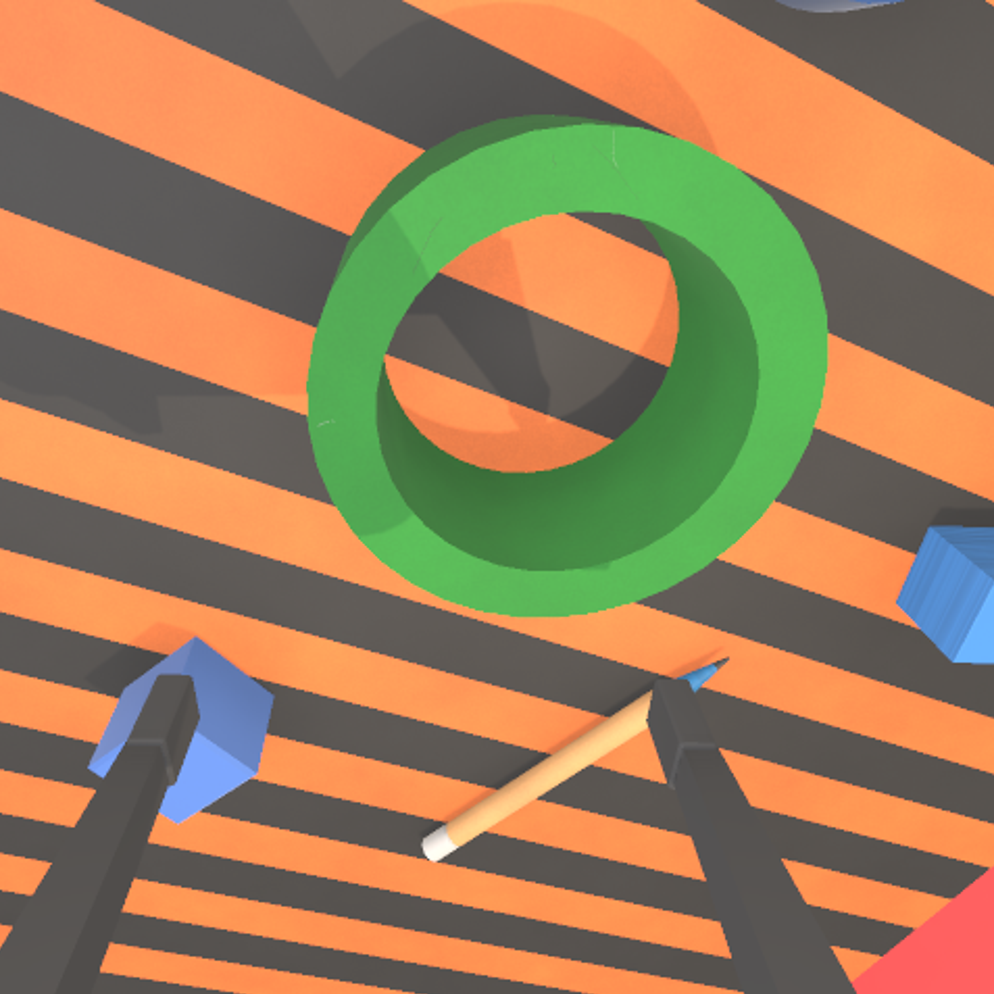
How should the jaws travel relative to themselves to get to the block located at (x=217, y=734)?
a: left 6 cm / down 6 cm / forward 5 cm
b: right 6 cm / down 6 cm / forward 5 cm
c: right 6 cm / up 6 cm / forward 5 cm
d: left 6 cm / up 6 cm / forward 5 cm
a: left 6 cm / down 6 cm / forward 5 cm
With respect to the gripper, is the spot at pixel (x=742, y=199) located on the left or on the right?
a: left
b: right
b: right
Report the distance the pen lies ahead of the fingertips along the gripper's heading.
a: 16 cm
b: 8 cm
b: 8 cm
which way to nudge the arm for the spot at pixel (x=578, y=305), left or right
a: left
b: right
b: right
